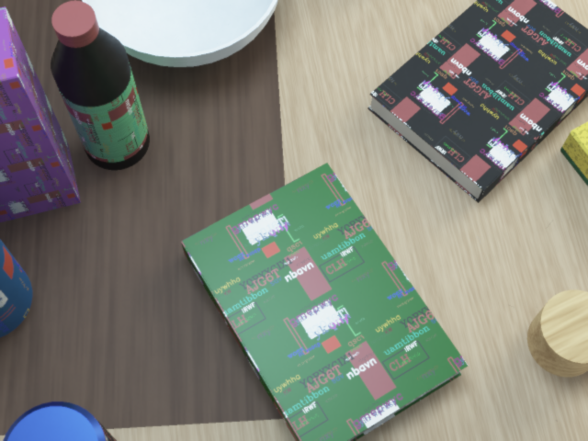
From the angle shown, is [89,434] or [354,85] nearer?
[89,434]

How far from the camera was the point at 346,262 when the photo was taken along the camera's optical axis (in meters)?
0.707

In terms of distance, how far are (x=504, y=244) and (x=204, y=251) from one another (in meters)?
0.247

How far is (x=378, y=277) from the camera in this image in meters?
0.702

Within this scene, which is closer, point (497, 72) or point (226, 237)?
point (226, 237)

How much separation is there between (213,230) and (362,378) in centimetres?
16.6

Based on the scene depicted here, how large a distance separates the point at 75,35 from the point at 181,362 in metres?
0.259

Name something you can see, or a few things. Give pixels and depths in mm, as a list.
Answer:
- bottle (97,88): 656 mm

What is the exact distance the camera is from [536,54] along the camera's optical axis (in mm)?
791

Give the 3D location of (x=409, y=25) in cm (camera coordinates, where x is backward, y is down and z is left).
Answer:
(-83.2, -18.0, -10.6)

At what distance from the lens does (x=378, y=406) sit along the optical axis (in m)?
0.661

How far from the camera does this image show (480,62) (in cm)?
78.7

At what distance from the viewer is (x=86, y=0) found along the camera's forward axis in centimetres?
77.2

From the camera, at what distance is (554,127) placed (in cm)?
78.2

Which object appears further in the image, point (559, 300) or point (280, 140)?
point (280, 140)

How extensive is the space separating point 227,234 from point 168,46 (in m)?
0.204

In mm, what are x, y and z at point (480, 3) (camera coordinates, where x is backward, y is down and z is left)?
(-812, -196, -168)

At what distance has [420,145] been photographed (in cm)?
77.2
